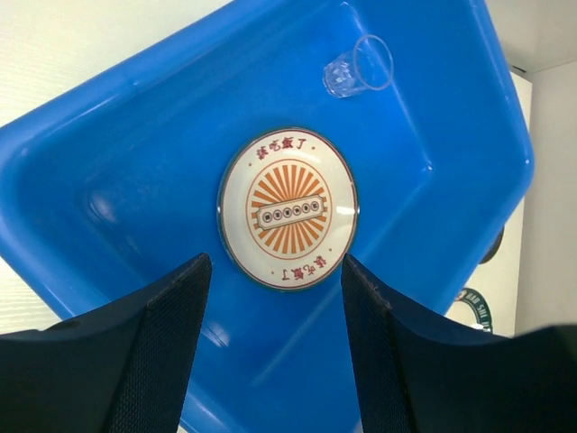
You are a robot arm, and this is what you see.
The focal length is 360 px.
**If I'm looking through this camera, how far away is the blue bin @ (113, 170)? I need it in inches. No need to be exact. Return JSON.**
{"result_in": 13}

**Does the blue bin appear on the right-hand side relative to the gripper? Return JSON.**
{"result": false}

